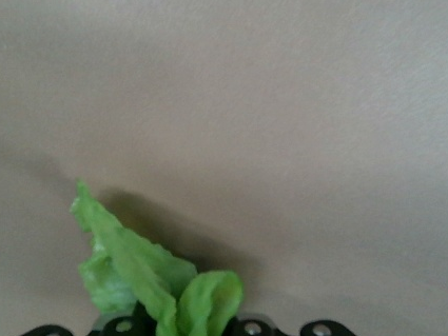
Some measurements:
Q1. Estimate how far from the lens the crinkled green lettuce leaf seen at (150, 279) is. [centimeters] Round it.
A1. 13

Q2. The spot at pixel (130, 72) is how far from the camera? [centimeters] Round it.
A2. 14

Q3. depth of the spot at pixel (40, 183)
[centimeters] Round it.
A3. 15

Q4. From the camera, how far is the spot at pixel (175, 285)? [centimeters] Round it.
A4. 14

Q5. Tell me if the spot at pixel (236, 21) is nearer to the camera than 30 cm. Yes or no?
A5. Yes.

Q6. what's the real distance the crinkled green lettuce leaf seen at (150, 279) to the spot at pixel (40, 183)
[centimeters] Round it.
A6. 6

